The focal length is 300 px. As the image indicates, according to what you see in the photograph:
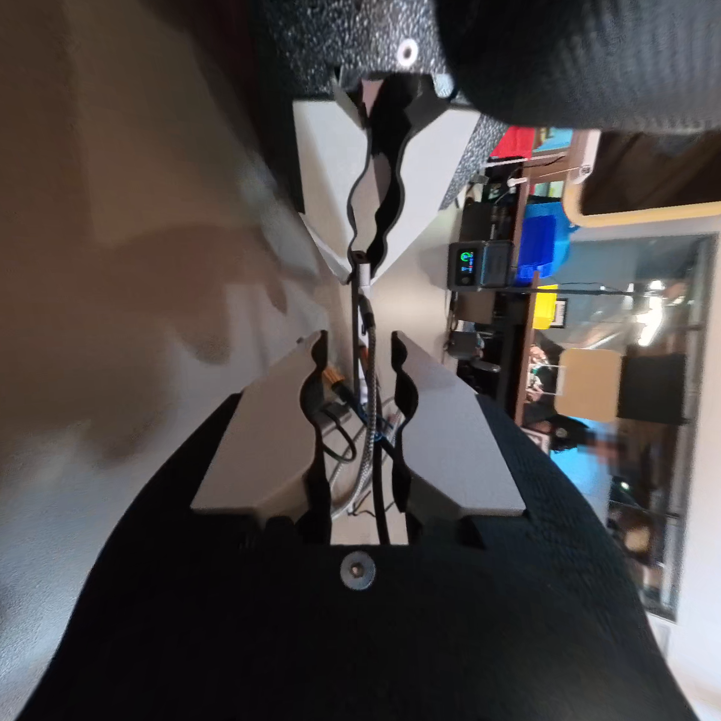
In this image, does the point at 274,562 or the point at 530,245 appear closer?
the point at 274,562

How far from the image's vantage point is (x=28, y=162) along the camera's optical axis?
2.90 inches

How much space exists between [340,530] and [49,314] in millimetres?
239

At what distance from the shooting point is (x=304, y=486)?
70mm

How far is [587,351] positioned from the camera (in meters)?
1.490

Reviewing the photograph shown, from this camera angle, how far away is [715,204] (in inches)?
16.03

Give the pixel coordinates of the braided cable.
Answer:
(372,390)

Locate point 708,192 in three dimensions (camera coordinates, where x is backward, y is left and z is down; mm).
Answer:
(-402, -463, -224)

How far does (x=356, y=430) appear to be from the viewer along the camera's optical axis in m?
0.245

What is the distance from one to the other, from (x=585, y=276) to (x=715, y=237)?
1061mm

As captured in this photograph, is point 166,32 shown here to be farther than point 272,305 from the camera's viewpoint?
No

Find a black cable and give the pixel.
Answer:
(355,351)

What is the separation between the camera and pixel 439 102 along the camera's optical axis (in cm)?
10.4

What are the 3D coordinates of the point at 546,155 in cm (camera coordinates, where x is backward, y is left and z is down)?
(-110.3, -67.9, -74.7)

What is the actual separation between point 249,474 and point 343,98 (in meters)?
0.117

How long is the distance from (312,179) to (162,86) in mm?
52

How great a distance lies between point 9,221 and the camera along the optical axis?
0.237ft

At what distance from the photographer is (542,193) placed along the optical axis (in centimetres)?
267.1

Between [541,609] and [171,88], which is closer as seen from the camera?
[541,609]
